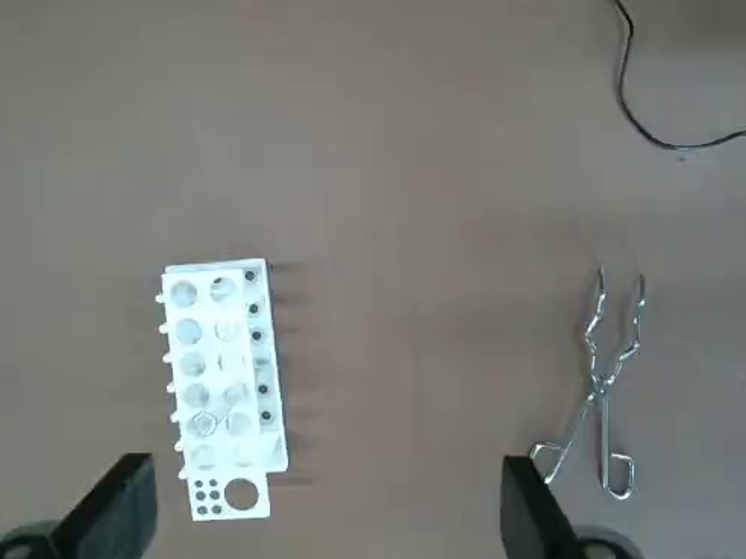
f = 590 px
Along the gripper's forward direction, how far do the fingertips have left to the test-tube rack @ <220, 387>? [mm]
The test-tube rack @ <220, 387> is 338 millimetres ahead.
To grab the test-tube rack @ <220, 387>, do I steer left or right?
Left!
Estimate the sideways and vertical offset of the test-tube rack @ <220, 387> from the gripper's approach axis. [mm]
You'd move 120 millimetres to the left and 91 millimetres down.
